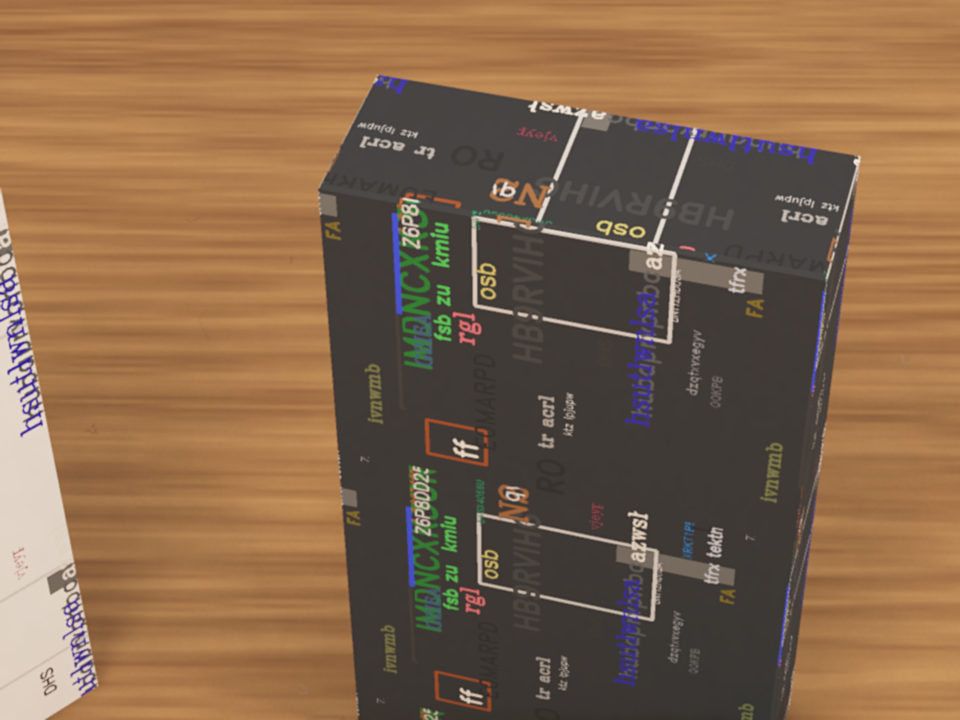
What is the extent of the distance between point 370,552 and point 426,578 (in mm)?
13

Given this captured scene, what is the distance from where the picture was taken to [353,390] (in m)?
0.466

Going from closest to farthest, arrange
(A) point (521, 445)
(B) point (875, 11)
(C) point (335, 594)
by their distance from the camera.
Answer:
(A) point (521, 445) → (C) point (335, 594) → (B) point (875, 11)

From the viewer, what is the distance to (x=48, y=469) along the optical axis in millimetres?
503

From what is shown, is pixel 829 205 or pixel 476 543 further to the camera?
pixel 476 543

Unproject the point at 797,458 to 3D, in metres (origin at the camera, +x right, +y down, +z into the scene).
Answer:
(0.059, 0.018, 0.444)

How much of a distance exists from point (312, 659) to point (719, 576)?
0.127 metres

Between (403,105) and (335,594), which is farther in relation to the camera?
(335,594)

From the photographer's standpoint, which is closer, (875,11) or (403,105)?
(403,105)

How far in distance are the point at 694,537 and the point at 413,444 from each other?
58 mm

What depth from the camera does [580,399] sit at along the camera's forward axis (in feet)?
1.476

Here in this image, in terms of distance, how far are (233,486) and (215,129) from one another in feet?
0.473

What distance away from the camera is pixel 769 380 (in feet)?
1.419

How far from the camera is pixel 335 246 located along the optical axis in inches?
17.34

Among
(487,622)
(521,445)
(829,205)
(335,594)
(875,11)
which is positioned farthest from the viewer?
(875,11)

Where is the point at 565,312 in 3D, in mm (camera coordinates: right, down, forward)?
(16, -9, 435)

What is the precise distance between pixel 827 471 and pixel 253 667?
0.504 feet

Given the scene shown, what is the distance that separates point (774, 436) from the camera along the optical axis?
0.442 m

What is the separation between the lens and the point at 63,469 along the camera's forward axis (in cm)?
60.6

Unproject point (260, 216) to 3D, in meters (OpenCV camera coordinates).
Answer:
(-0.062, -0.041, 0.676)

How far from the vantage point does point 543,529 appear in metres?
0.478

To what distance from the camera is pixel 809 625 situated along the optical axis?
22.32 inches

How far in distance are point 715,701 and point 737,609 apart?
0.101 ft
